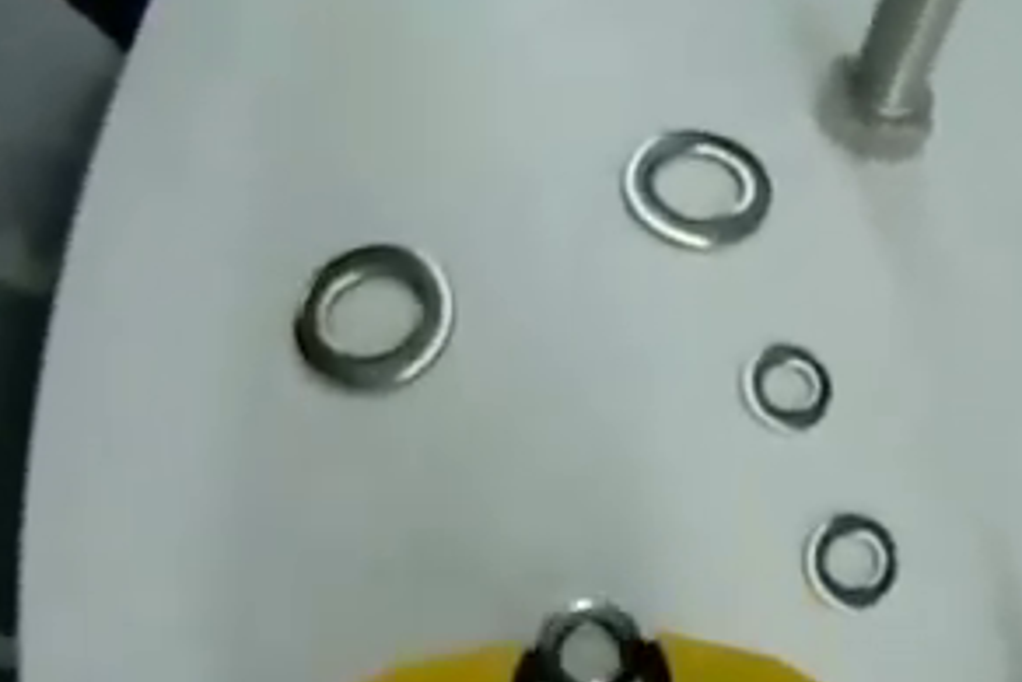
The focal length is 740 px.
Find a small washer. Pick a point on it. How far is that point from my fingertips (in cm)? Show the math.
Where the fingertips would meet: pixel (583, 657), depth ≈ 12.5 cm
Small washer: pixel (687, 232), depth ≈ 16.9 cm
Ahead = object depth - fingertip depth = 16.9 - 12.5 = 4.4 cm
Right of the fingertips ≈ 2.5 cm
Down from the fingertips ≈ -8.1 cm
Straight-line distance = sqrt(ahead^2 + right^2 + down^2) = sqrt(4.4^2 + 2.5^2 + (-8.1)^2) = 9.6 cm
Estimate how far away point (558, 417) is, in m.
0.15
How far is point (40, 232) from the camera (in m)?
0.20
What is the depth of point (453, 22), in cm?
21.3
